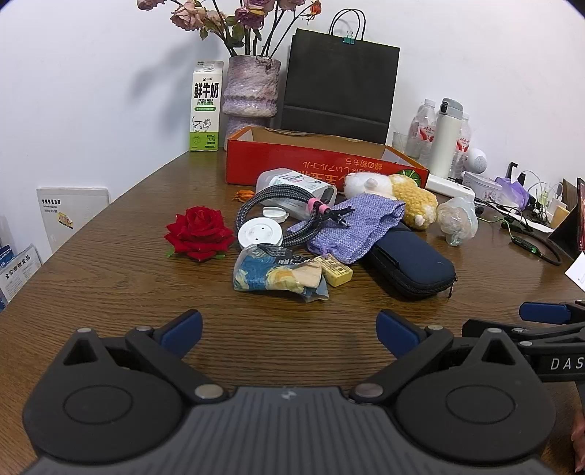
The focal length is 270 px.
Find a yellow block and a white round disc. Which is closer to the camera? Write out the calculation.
Yellow block: at (336, 272), depth: about 22.3 cm
White round disc: at (260, 232), depth: about 24.7 cm
Depths: 22.3 < 24.7
Closer to the camera: yellow block
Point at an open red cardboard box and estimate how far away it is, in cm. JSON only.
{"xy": [293, 161], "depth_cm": 39.7}
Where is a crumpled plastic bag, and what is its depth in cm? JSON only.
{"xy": [457, 217], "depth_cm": 31.1}
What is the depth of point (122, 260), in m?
0.220
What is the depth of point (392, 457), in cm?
3.7
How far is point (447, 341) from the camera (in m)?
0.079
